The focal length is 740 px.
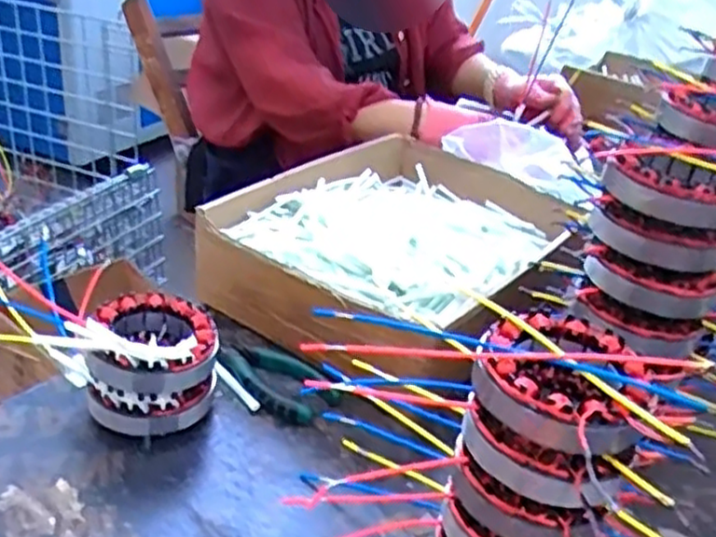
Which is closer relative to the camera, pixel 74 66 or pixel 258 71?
pixel 258 71

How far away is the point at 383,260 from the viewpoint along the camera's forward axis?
0.571 meters

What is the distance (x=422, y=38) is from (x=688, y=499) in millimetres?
810

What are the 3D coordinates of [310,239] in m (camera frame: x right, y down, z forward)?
(-0.038, -0.024, 0.597)

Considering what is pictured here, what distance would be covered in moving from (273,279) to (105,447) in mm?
173

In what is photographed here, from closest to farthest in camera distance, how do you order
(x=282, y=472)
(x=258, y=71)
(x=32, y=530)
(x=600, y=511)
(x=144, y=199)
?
(x=600, y=511)
(x=32, y=530)
(x=282, y=472)
(x=258, y=71)
(x=144, y=199)

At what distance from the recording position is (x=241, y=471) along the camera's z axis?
491 millimetres

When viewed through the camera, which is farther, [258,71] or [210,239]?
[258,71]

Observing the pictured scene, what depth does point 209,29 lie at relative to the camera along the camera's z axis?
39.18 inches

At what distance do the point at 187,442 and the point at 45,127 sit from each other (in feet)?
3.662

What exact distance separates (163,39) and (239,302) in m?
0.732

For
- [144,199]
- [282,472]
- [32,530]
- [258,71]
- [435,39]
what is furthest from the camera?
[144,199]

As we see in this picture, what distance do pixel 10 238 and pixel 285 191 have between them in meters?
0.676

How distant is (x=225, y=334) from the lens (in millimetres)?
605

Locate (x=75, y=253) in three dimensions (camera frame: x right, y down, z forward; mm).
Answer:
(-487, -26, 1274)

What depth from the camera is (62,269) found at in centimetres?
122.7

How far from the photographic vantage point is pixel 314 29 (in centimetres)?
95.5

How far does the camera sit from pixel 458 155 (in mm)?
801

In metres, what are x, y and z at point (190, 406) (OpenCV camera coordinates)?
(-0.113, 0.093, 0.499)

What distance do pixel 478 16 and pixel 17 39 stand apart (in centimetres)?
116.5

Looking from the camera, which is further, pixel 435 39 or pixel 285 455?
pixel 435 39

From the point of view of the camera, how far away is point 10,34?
134.8 cm

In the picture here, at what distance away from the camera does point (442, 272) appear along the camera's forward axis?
23.49 inches
